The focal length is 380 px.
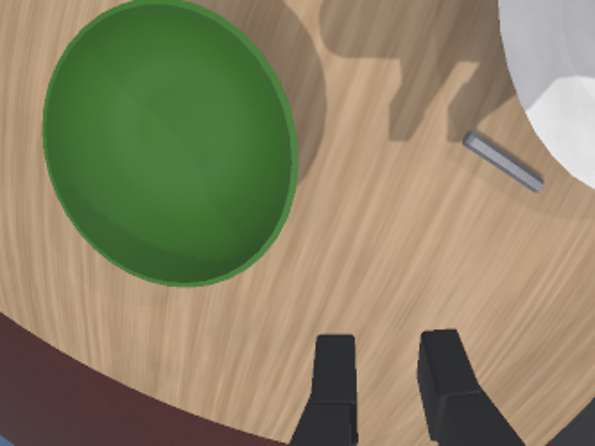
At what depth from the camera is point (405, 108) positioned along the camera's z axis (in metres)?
0.179

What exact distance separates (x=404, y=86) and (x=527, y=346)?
20.9cm

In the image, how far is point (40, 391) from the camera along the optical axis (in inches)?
79.83

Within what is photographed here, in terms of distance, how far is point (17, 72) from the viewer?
0.201 metres

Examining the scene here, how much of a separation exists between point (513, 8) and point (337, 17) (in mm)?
85

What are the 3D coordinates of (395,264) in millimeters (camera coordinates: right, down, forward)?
(57, 25, 218)

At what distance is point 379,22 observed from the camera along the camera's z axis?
0.163m

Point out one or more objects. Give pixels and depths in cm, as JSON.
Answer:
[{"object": "bowl", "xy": [171, 142], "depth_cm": 20.1}]

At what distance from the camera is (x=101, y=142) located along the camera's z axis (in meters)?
0.199

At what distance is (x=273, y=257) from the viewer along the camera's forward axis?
22.7 centimetres

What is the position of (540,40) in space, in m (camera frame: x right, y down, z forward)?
(0.116, -0.088, 0.142)

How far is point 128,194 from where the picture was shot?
0.212m

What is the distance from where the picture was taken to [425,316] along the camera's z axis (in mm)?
232
